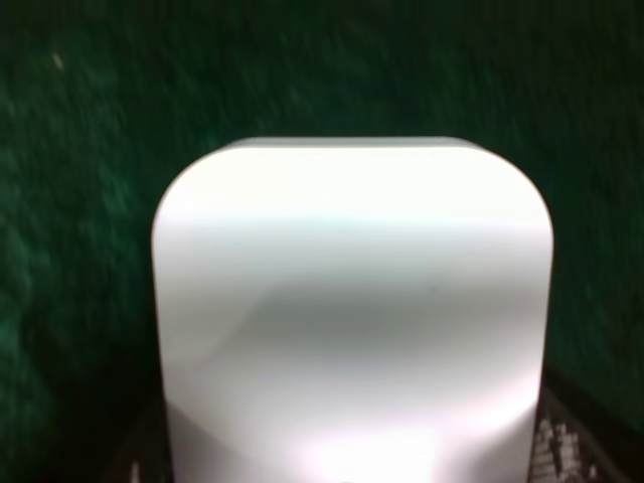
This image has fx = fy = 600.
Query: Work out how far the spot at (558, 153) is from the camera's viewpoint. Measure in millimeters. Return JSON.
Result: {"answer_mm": 177}
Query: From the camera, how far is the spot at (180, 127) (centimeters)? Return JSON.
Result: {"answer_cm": 17.2}
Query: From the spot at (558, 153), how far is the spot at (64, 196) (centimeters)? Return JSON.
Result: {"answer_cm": 14.3}
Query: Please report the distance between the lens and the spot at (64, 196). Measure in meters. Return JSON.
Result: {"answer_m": 0.176}
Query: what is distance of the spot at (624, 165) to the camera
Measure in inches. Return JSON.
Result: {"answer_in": 7.0}
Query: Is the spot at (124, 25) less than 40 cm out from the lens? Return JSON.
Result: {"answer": true}
